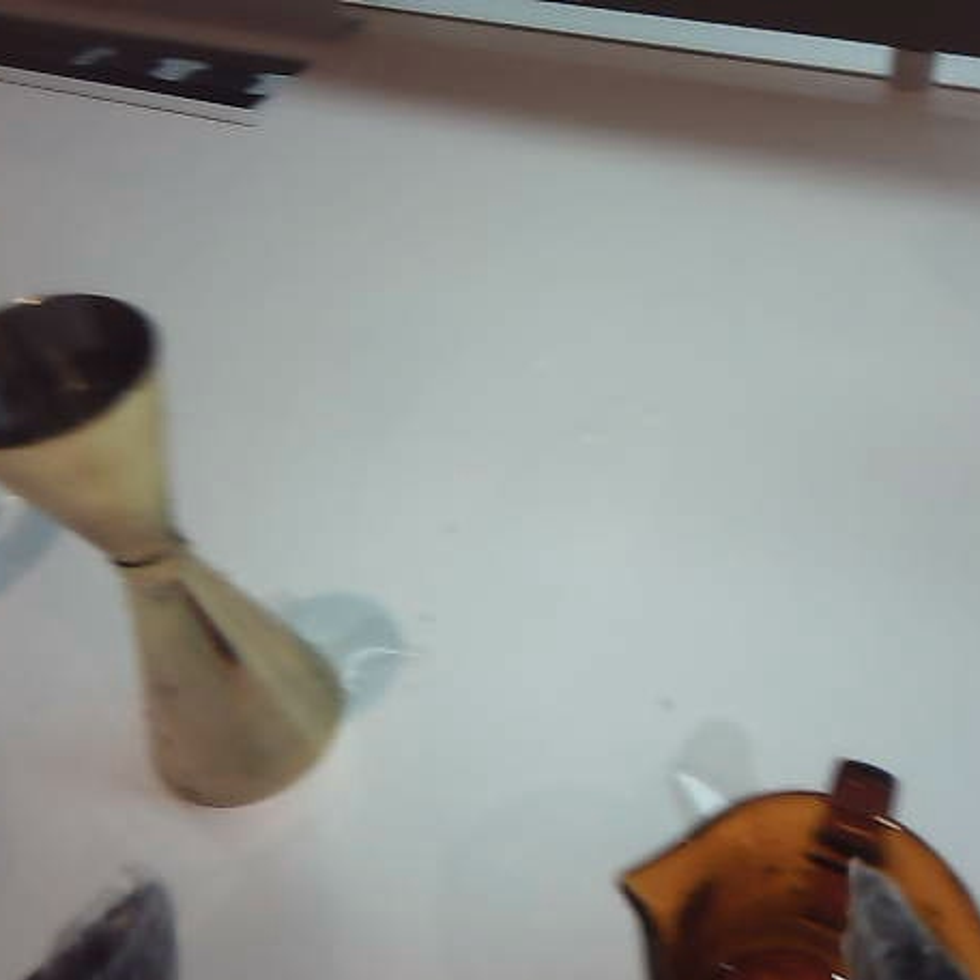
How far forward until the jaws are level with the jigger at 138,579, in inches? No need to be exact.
4 in
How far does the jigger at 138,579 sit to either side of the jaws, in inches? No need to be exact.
4 in to the left
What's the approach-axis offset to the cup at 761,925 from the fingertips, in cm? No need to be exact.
6 cm
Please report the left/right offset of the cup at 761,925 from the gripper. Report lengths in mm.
38 mm to the right
